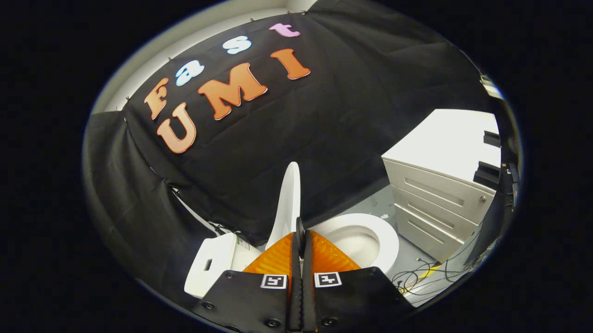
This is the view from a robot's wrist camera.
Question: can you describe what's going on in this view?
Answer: a gripper with orange fingers is pointed at a white toilet in front of a black cloth backdrop. colourful letters are stuck up on the cloth, and a white drawer cabinet stands off to the right with some cables on the floor near it.

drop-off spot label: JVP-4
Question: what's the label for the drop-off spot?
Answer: the drop-off spot is labelled JVP-4.

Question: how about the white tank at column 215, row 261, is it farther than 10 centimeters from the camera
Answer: Yes

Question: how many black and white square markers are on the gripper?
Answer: two markers

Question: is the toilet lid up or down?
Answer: it's up.

